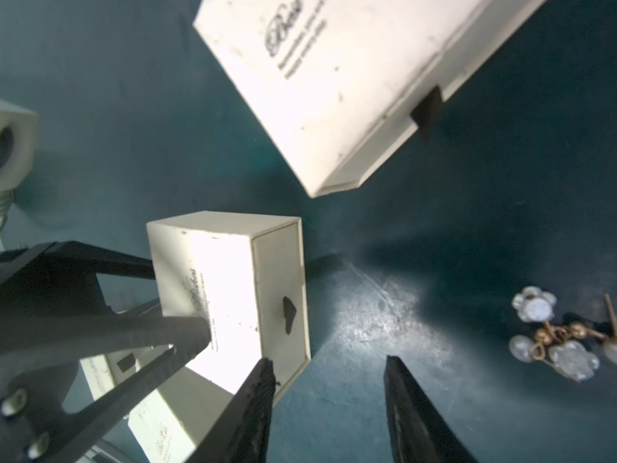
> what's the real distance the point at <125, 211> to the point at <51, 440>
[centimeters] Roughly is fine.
17cm
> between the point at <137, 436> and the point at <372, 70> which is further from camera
the point at <137, 436>
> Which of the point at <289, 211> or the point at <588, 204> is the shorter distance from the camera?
The point at <588, 204> is in front.
